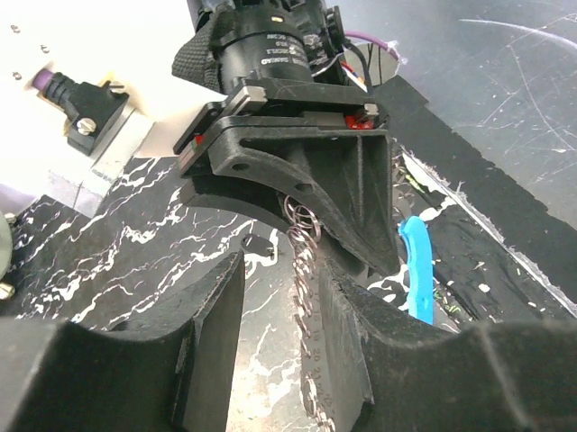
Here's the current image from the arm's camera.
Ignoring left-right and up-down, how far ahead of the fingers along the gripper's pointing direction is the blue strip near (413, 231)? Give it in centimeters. 6.8 centimeters
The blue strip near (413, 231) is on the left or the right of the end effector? right
